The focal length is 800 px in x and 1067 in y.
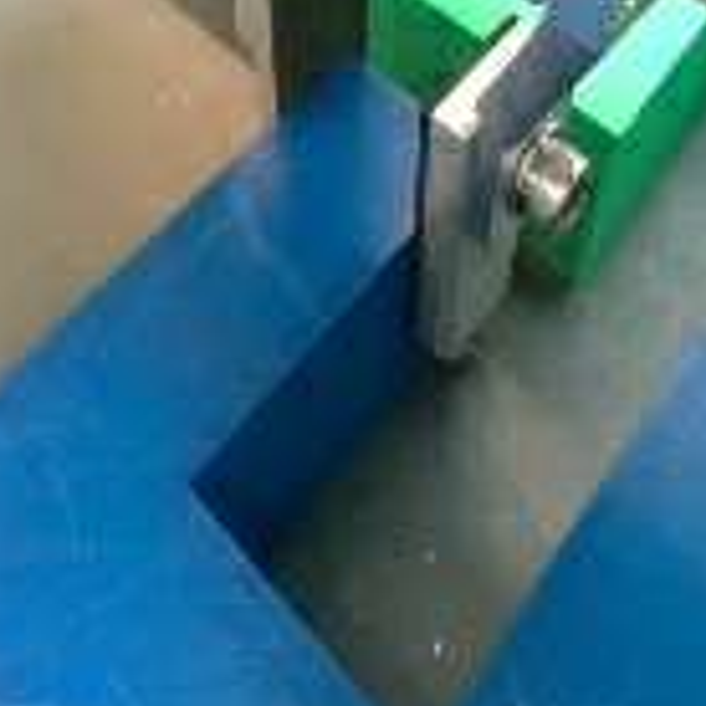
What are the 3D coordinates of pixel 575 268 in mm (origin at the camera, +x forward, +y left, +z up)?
(159, -44, 12)

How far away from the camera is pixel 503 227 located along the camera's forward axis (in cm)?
13.5

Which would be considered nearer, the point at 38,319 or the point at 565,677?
the point at 565,677

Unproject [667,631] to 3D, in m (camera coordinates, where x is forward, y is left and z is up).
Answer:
(0.102, -0.041, -0.027)

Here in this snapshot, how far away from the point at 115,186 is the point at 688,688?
132 millimetres

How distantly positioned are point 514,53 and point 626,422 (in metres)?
0.055

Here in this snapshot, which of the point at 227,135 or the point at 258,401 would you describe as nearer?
the point at 258,401

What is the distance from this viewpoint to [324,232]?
0.444 feet

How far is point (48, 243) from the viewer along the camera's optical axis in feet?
0.539

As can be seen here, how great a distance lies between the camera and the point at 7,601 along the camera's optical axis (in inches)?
3.99

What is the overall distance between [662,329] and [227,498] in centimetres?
8.9

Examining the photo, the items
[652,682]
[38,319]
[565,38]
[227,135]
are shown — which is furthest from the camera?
[227,135]

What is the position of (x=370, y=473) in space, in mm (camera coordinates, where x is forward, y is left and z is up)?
(141, -3, -16)

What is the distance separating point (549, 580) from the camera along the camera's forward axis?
0.105m

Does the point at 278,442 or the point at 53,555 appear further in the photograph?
the point at 278,442

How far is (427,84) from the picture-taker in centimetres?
16.4

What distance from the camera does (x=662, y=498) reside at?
11.2cm

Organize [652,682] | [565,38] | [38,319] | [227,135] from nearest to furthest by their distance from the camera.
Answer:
1. [652,682]
2. [565,38]
3. [38,319]
4. [227,135]

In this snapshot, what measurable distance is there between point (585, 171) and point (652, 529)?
4.4 centimetres

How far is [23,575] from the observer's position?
4.06 inches

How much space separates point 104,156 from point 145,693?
0.106 m

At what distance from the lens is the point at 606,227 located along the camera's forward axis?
159 mm
